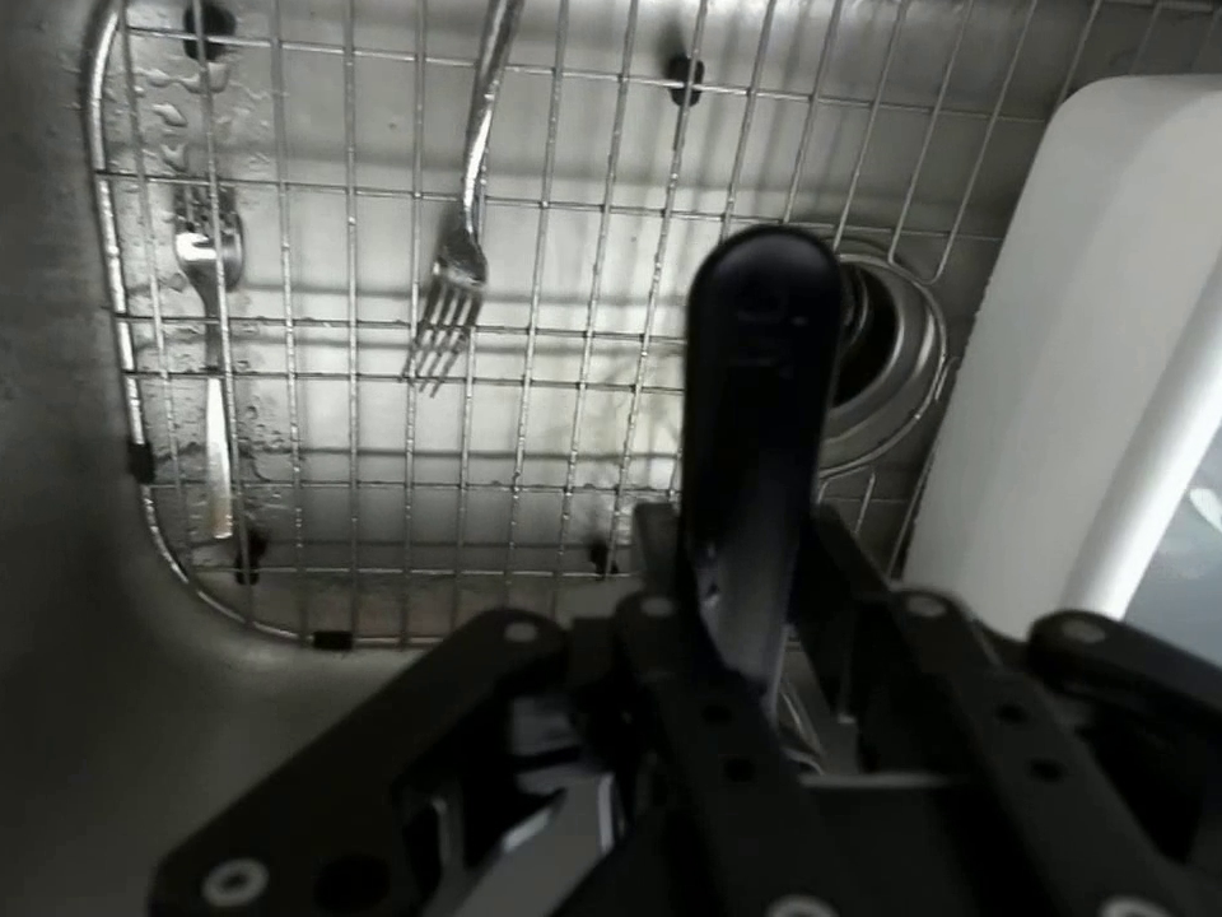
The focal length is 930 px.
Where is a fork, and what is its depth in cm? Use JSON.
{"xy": [195, 231], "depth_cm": 39.8}
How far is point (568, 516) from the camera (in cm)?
50.0
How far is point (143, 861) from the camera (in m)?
0.387
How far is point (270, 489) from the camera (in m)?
0.474
